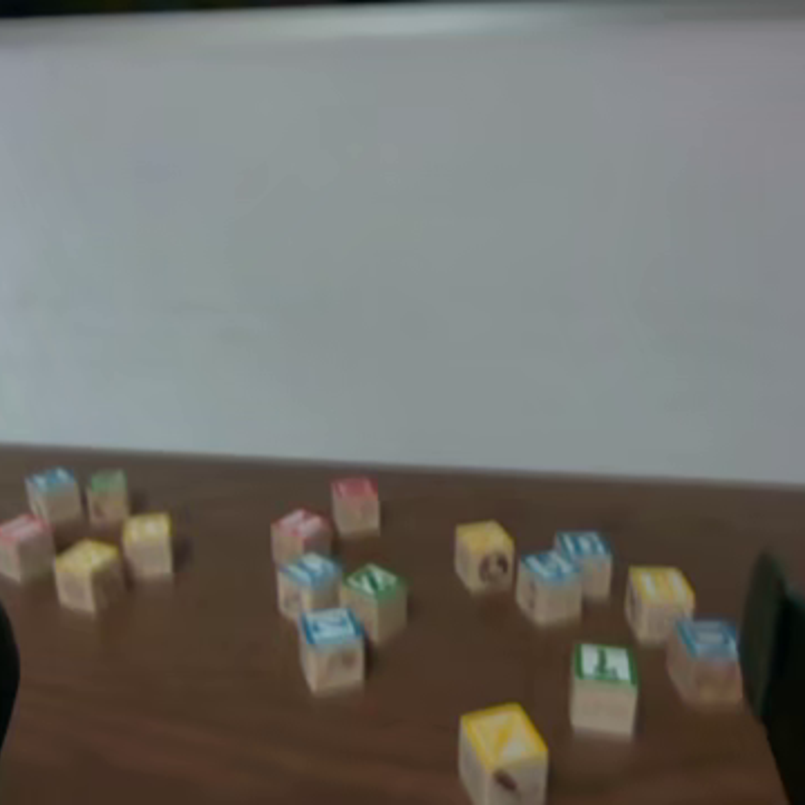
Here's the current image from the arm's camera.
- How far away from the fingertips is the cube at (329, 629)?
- My estimate: 30.6 cm.
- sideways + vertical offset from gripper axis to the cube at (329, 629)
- To line the gripper up with the cube at (329, 629) in its own frame, it should move 2.3 cm to the left and 20.1 cm down.
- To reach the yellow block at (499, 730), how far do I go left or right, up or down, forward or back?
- To get to the yellow block at (499, 730): 5.6 cm to the right, 19.5 cm down and 15.9 cm forward.
